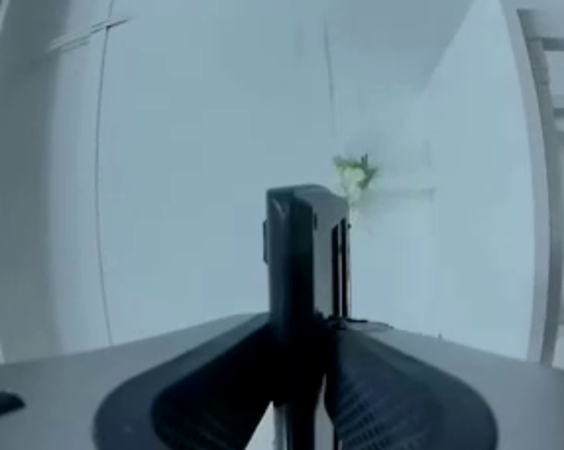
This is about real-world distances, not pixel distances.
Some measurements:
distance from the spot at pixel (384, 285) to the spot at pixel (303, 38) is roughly 0.9 m
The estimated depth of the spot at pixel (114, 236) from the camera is 1.3 m.
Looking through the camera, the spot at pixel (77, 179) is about 1.3 m away.
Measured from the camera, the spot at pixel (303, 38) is 1.0 m away.
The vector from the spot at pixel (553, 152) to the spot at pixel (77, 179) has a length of 1.8 m.
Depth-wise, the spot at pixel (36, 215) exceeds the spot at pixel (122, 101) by 0.3 m.
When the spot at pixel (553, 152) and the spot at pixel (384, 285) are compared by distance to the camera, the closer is the spot at pixel (553, 152).
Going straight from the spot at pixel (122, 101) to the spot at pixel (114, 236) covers 0.6 m.
